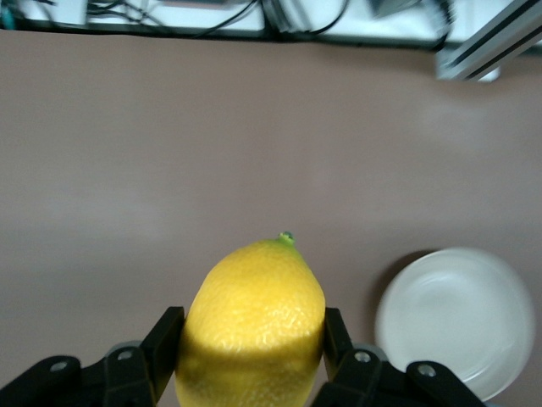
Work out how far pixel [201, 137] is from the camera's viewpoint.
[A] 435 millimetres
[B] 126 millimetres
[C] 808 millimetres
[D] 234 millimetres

A

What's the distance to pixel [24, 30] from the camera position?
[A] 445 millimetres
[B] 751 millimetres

A

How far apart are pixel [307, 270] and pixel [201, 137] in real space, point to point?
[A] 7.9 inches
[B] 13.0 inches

B

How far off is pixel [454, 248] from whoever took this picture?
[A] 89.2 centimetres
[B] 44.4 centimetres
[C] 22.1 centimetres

B

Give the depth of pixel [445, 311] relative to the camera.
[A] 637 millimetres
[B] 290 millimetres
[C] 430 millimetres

C

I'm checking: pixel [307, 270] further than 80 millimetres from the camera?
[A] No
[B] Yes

B

